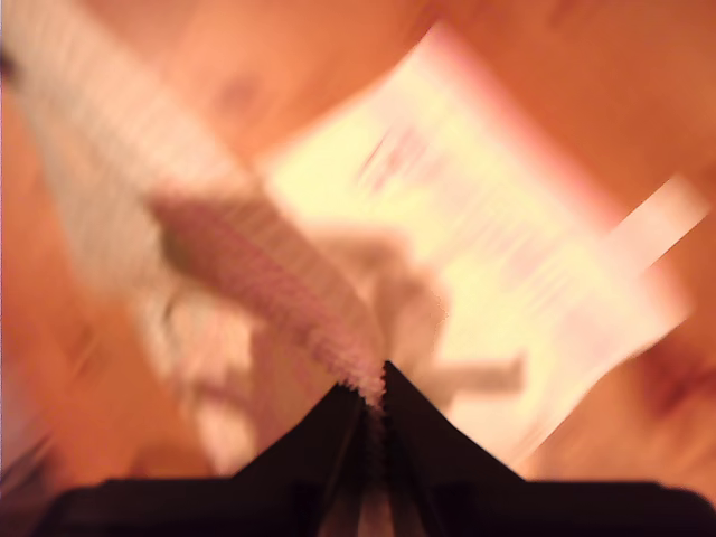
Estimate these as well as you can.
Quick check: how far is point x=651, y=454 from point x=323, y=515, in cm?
They're about 25.8 centimetres apart.
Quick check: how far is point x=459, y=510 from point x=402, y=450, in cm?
They're about 3.4 centimetres apart.
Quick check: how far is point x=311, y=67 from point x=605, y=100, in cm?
They're about 17.7 centimetres apart.
